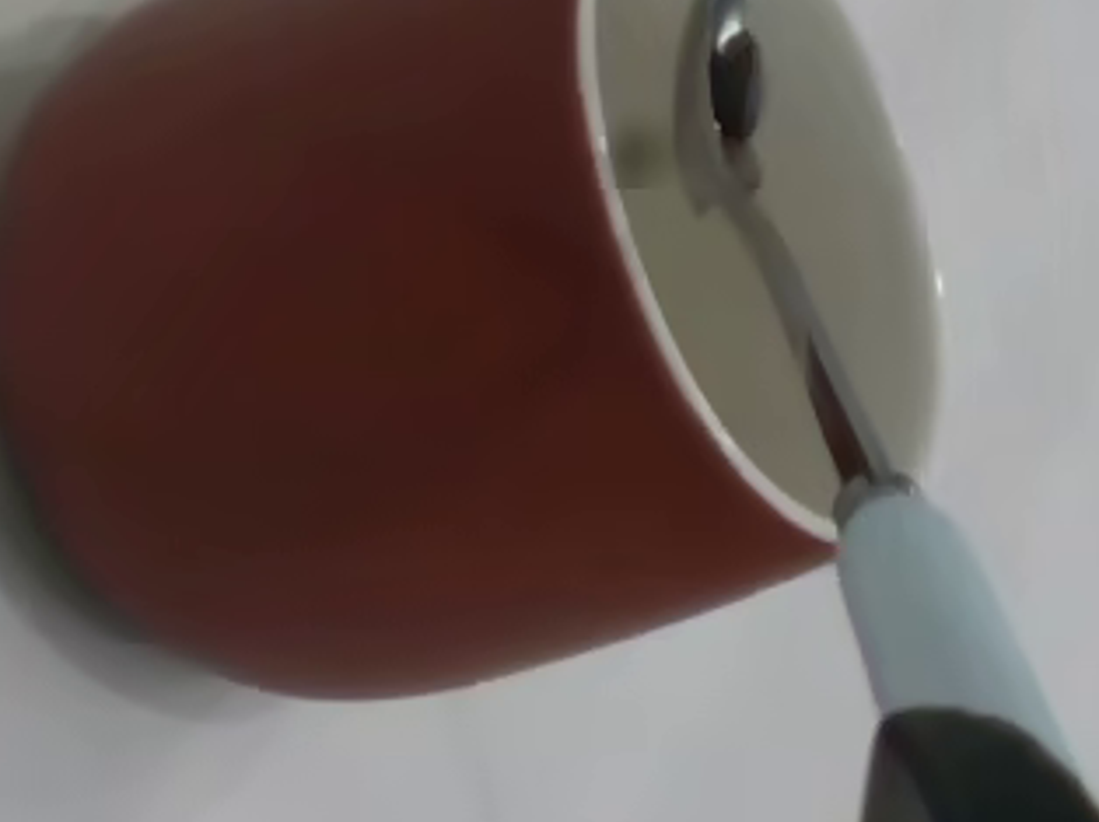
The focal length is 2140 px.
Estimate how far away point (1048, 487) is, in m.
0.522
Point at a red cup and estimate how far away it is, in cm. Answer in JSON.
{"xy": [386, 400], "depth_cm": 20.9}
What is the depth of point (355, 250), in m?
0.207
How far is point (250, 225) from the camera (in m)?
0.214
